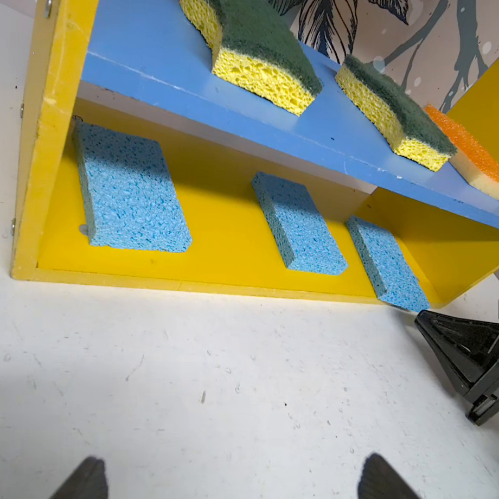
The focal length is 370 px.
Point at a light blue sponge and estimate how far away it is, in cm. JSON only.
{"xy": [310, 252], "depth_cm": 36.6}
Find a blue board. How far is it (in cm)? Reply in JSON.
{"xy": [147, 60], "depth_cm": 16.5}
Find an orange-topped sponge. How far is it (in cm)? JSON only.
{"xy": [484, 173], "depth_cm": 35.5}
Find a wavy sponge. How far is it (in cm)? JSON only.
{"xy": [259, 60], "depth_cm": 19.5}
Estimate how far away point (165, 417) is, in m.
0.22
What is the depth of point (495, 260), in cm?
44.7
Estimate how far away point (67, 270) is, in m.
0.23
